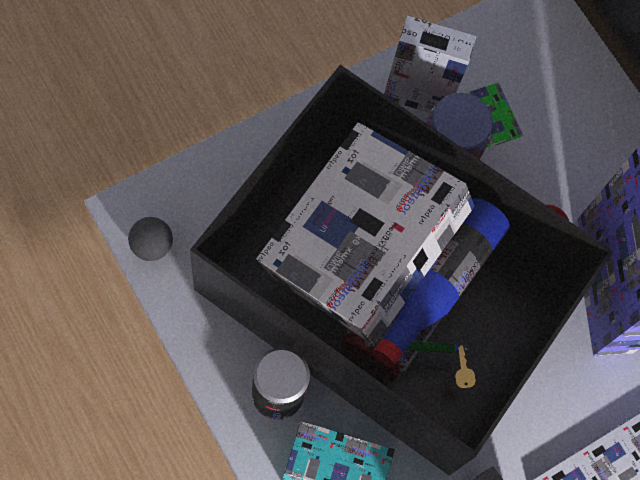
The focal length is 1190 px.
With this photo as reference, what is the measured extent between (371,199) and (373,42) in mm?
1316

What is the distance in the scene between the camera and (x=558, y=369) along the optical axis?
1531mm

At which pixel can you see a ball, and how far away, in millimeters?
[150, 239], 1489 millimeters

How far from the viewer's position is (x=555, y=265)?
1.528 metres

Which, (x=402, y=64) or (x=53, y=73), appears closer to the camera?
(x=402, y=64)

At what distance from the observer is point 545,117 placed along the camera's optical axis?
5.390ft

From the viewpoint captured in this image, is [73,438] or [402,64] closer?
[402,64]

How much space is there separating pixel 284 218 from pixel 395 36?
1.182 m

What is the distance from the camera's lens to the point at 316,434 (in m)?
1.401

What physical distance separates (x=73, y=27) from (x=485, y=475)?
5.167 ft

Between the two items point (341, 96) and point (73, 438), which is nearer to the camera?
point (341, 96)

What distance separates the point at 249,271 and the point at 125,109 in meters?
1.105

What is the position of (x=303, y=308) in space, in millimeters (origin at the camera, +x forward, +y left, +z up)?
(1530, 21, -88)

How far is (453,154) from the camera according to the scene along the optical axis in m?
1.451

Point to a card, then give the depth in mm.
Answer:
(500,114), 1638 mm

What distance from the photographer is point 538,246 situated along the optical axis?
151.3 centimetres

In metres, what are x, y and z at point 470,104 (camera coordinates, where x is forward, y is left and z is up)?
(1.497, -0.190, 0.171)

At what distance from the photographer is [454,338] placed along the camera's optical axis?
153.1 cm

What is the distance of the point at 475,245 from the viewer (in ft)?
4.661
